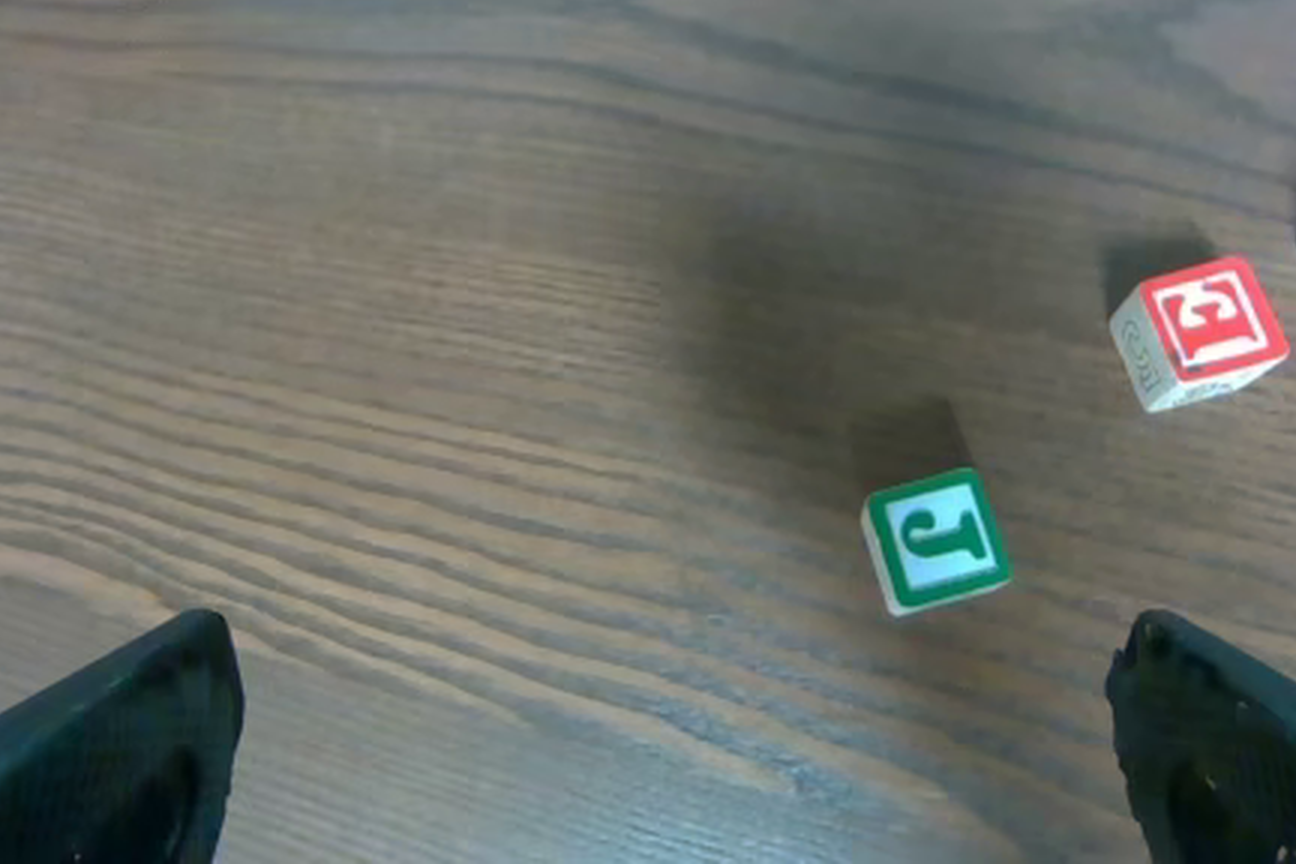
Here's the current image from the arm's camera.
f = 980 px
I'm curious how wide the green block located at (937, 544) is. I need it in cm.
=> 3.2 cm
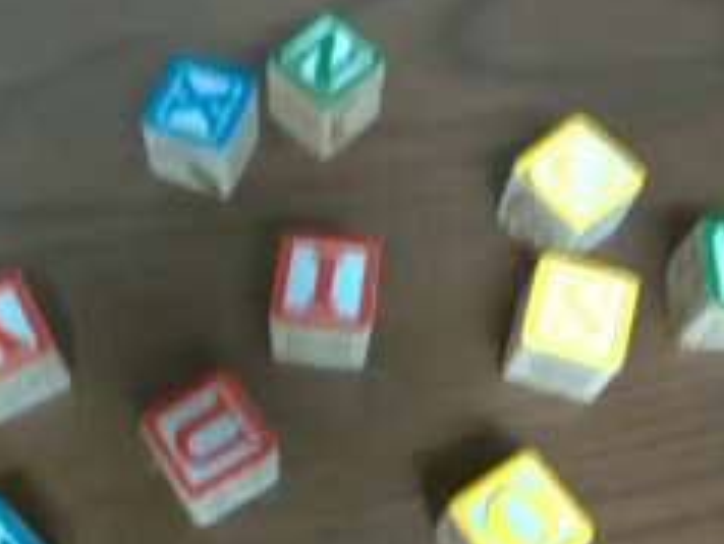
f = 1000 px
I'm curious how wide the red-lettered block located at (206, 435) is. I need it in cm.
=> 3.0 cm
